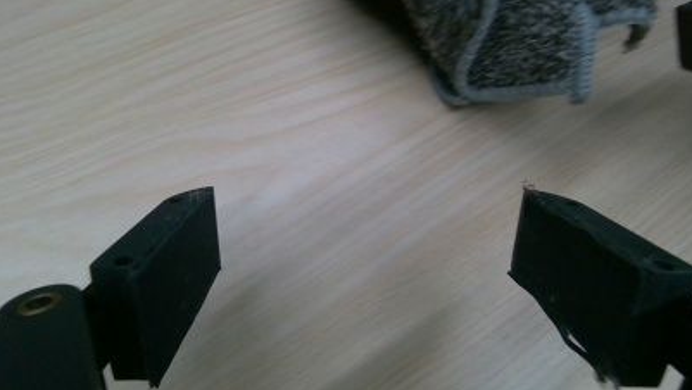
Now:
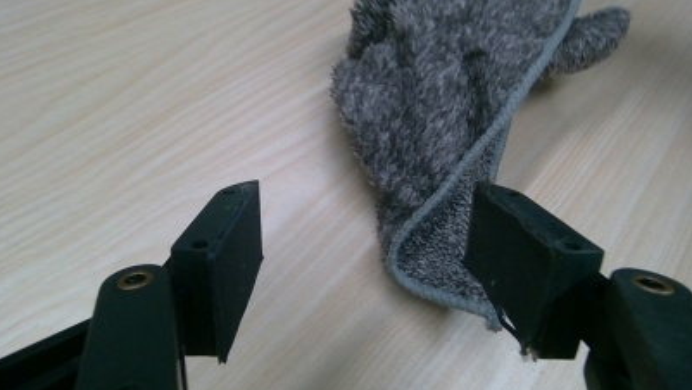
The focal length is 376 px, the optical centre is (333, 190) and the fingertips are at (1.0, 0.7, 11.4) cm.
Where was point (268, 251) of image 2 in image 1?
[269, 229]
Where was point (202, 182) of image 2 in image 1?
[207, 120]
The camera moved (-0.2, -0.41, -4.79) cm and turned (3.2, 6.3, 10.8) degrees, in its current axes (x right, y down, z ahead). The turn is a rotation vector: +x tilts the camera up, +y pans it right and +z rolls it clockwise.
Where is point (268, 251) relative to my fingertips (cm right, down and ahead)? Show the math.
Match in image 1: (269, 229)
Lens distortion: small
Without the rotation = (269, 229) rotated by (-3.2, -6.3, -10.8) degrees = (236, 267)
Shift in x = 236 − 268 = -32 px
Pixels from centre = 236 − 333 = -97 px
Depth = (focal length × move right − pixels from centre × move ahead) / shift = (376 × (-0.2) − (-97) × (-4.79)) / (-32) = (-75.2 − 464.63) / (-32) = -539.83 / (-32) = 16.9 cm
Right of the camera = (x − centre x) × depth / focal length = (268 − 333) × 16.9 / 376 = -2.9 cm
Down from the camera = (y − centre y) × depth / focal length = (251 − 190) × 16.9 / 376 = 2.7 cm
Offset = (right, down, depth) − fingertips = (-2.9, 2.7, 16.9) − (1.0, 0.7, 11.4) = (-3.9, 2.0, 5.5) cm
Would closing now pinch that exact spot? no
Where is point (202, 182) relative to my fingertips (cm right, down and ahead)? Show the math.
Match in image 1: (207, 120)
Lens distortion: small
Without the rotation = (207, 120) rotated by (-3.2, -6.3, -10.8) degrees = (151, 168)
Shift in x = 151 − 202 = -51 px
Pixels from centre = 151 − 333 = -182 px
Depth = (focal length × move right − pixels from centre × move ahead) / shift = (376 × (-0.2) − (-182) × (-4.79)) / (-51) = (-75.2 − 871.78) / (-51) = -946.98 / (-51) = 18.6 cm
Right of the camera = (x − centre x) × depth / focal length = (202 − 333) × 18.6 / 376 = -6.5 cm
Down from the camera = (y − centre y) × depth / focal length = (182 − 190) × 18.6 / 376 = -0.4 cm
Offset = (right, down, depth) − fingertips = (-6.5, -0.4, 18.6) − (1.0, 0.7, 11.4) = (-7.5, -1.1, 7.2) cm
Would closing now pinch that exact spot? no
